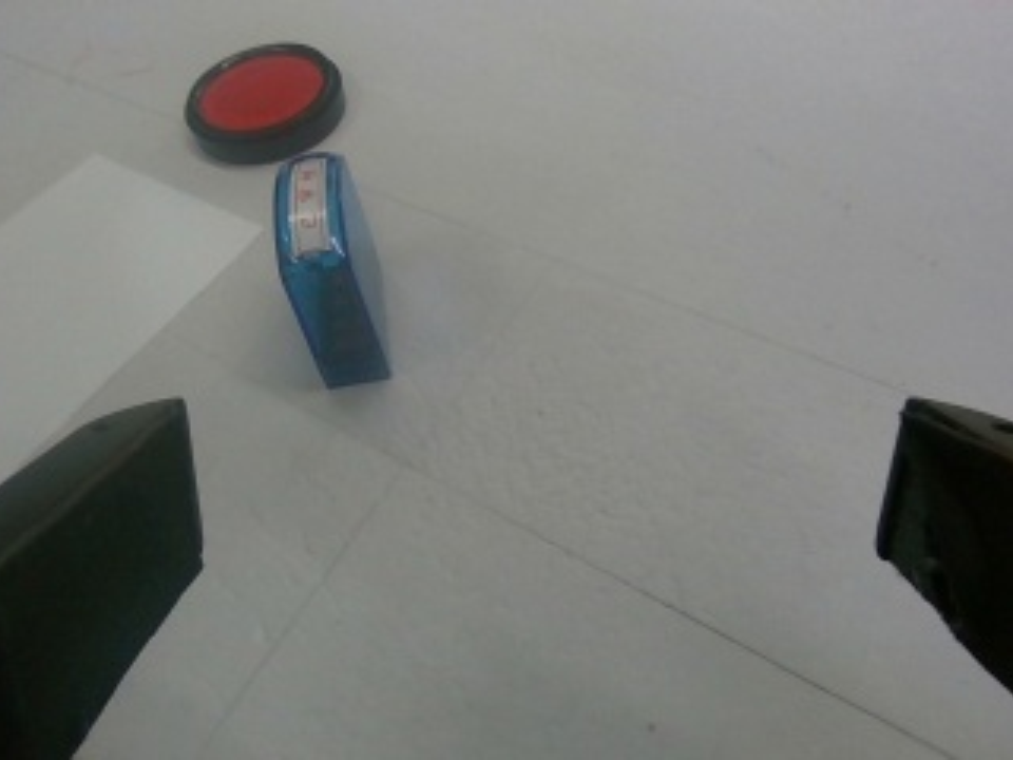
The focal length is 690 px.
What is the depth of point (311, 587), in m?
0.188
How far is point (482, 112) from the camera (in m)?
0.295
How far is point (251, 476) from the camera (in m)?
0.208
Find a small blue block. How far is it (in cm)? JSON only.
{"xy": [330, 267], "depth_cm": 17.9}
